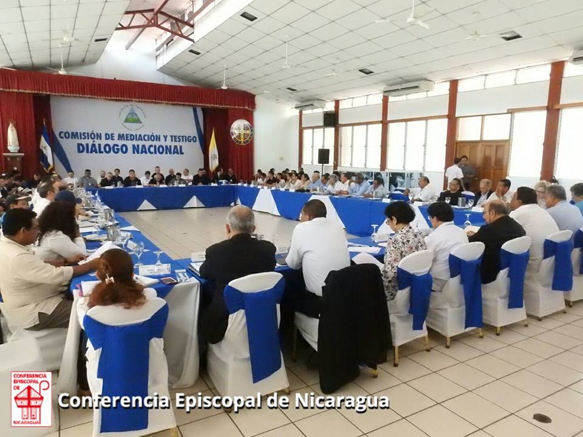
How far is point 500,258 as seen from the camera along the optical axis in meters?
3.23

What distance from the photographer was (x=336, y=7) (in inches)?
275

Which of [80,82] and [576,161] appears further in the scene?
[80,82]

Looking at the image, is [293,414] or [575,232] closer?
[293,414]

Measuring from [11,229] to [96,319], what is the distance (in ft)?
3.48

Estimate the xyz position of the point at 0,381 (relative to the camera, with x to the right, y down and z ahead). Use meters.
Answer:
(-1.39, 0.78, 1.98)

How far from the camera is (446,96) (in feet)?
33.7

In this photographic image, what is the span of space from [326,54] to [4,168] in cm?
838

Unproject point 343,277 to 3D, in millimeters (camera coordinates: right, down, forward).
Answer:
(298, 340, 2375)

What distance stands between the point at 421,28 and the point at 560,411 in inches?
260

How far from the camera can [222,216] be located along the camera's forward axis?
9547mm

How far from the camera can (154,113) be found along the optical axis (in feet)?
42.2

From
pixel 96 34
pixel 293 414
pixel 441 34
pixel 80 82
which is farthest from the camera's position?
pixel 80 82

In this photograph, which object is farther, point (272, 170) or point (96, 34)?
point (272, 170)

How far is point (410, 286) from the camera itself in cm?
279

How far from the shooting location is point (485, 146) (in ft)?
31.9

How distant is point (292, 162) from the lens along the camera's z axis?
1578cm

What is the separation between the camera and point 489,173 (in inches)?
382

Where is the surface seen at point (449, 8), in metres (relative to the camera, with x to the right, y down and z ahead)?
(2.45, -3.25, 6.41)

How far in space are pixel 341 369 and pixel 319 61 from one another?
8684 millimetres

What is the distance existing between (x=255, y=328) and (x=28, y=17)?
23.3 feet

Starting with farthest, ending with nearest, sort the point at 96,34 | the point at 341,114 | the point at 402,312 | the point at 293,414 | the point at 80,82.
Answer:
the point at 341,114 → the point at 80,82 → the point at 96,34 → the point at 402,312 → the point at 293,414

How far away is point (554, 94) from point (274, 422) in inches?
343
